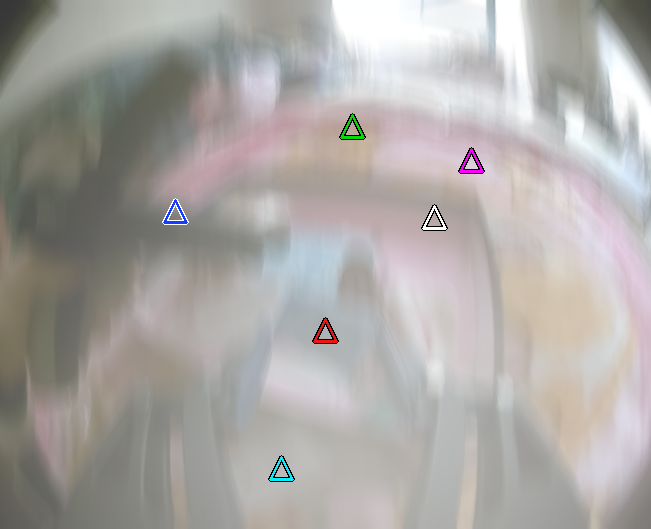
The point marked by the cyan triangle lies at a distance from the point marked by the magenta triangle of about 0.491 meters.
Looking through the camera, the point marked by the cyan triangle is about 0.106 meters away.
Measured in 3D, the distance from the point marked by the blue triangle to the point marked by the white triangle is 0.243 meters.
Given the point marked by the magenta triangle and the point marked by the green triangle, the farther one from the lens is the point marked by the green triangle.
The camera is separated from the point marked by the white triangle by 0.247 meters.
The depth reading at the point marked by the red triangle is 0.105 meters.
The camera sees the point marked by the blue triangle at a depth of 0.086 meters.
